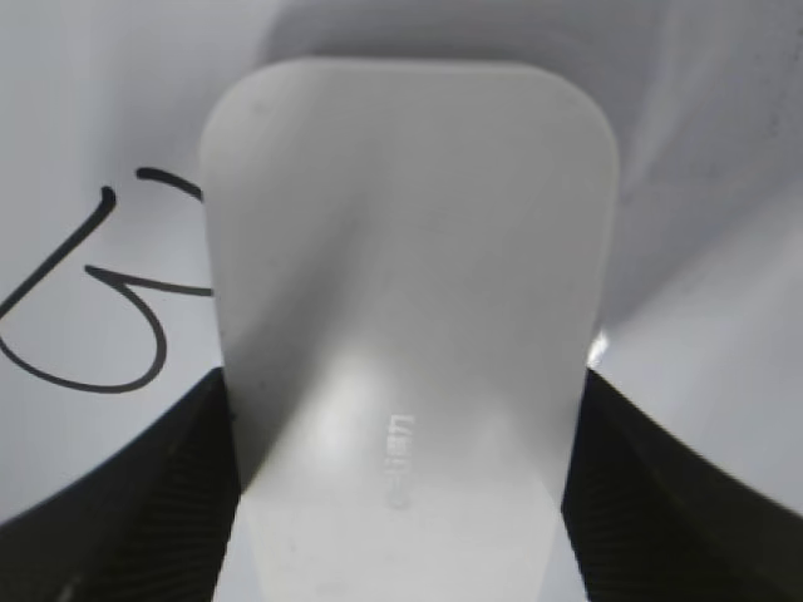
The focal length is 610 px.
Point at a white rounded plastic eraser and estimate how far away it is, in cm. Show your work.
Position in the image: (410, 213)
Edge pixels: (221, 331), (591, 331)
Size in the image = 591 - 221 = 370 px
Physical size ≈ 6.1 cm
Depth = focal length × physical size / size in the image = 610 × 6.1 / 370 = 10.1 cm
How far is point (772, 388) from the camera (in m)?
0.139
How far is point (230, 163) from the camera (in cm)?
9.4
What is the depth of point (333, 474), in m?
0.111
